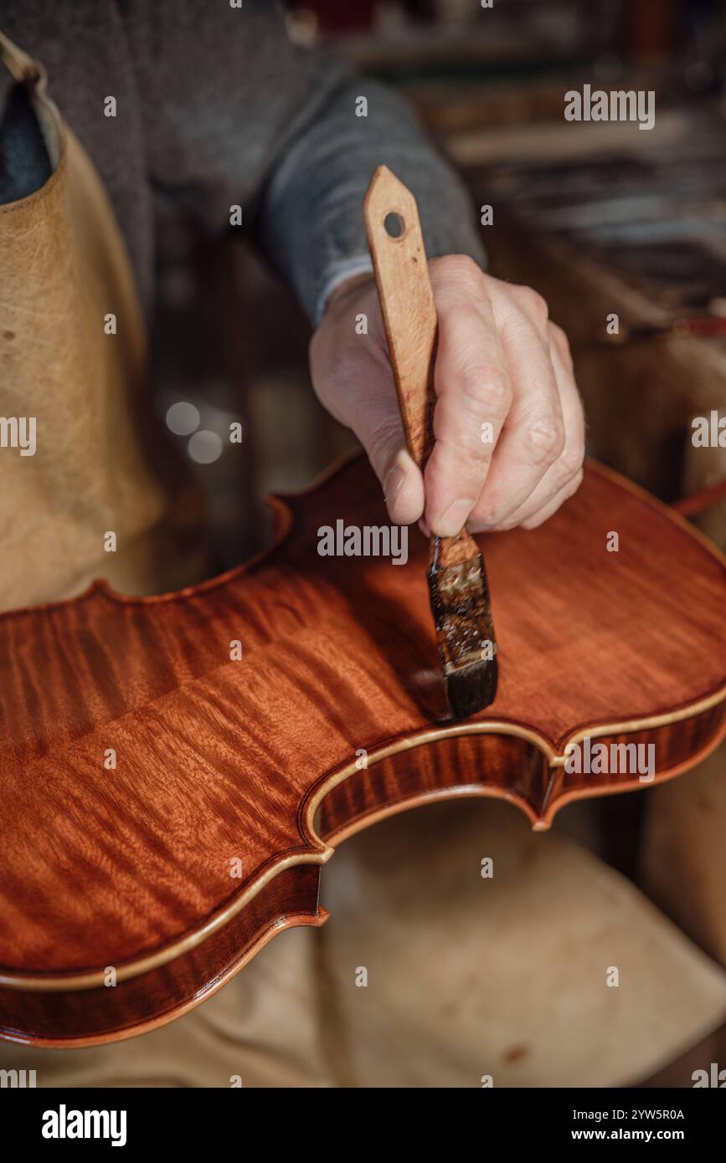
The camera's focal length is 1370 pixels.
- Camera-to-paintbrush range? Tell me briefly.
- It's roughly 461 millimeters from the lens.
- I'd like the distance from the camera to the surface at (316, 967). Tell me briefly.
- The surface at (316, 967) sits about 601 millimeters away.
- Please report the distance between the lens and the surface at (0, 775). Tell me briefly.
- The surface at (0, 775) sits about 439 millimeters away.
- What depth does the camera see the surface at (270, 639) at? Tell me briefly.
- The surface at (270, 639) sits about 500 millimeters away.
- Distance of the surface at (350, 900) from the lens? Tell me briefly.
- It's about 627 millimeters away.
